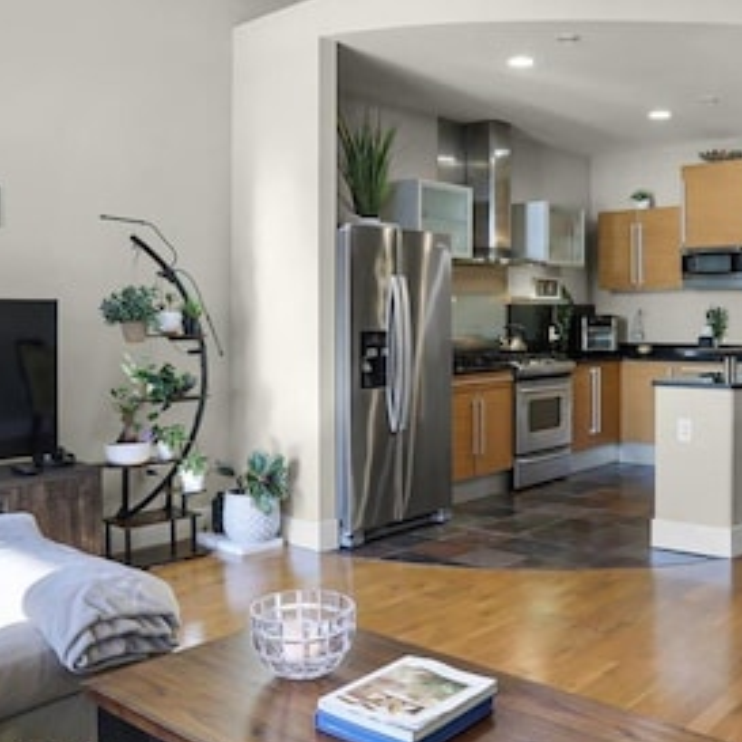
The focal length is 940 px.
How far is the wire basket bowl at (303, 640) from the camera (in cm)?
198.5
